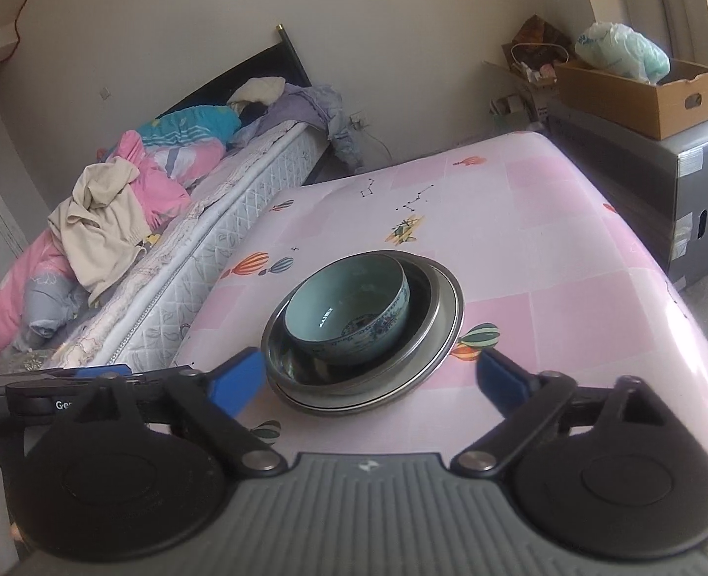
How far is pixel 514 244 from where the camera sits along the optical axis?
0.383 metres

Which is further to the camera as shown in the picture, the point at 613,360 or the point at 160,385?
the point at 613,360

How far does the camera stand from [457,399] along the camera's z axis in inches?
10.86

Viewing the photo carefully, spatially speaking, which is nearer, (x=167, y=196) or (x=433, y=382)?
(x=433, y=382)

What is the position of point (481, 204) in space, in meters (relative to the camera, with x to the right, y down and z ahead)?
(0.173, -0.113, 0.471)

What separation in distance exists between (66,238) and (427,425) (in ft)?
3.693

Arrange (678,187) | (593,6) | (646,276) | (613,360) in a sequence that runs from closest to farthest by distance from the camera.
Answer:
1. (613,360)
2. (646,276)
3. (678,187)
4. (593,6)

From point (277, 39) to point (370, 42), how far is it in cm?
51.8

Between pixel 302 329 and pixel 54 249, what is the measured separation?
1118 mm

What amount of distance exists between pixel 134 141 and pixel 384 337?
123.3 cm

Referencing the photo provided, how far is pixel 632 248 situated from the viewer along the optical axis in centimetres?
29.6

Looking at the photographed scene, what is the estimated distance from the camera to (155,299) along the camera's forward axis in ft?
2.520

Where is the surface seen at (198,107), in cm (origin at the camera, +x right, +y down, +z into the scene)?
(-78.7, -88.4, 156.1)

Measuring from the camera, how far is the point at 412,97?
1752 millimetres

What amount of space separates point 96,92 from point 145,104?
21.32 inches

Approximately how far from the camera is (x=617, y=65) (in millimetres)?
602

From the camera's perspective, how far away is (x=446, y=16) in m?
1.421

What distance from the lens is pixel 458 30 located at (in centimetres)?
145.7

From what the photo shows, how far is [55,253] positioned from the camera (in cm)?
91.2

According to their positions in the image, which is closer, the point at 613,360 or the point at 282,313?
the point at 613,360

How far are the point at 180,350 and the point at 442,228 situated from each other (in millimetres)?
412

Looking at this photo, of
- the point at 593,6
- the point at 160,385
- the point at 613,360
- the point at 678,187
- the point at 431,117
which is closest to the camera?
the point at 160,385

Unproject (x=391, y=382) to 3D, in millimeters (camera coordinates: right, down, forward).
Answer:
(27, 69, 263)
